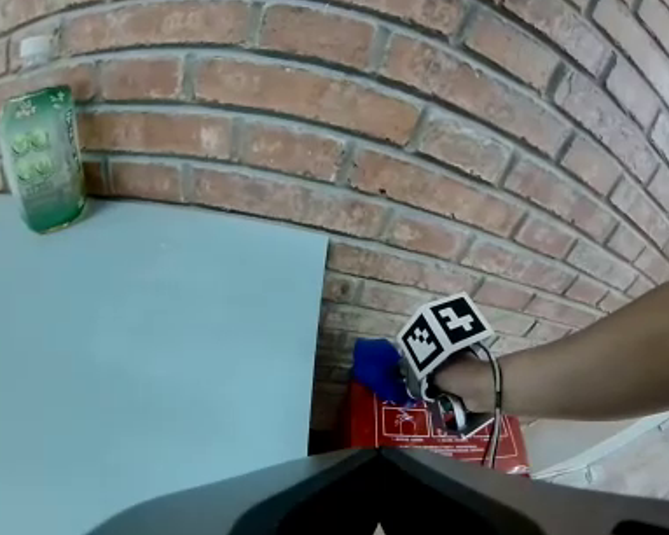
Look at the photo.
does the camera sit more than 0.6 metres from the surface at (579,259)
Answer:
nope
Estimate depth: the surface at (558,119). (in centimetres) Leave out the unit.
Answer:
23.4
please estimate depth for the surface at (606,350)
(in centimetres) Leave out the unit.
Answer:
13.5
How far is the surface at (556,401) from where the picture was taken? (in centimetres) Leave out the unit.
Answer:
16.5
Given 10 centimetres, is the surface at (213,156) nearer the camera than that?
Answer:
nope
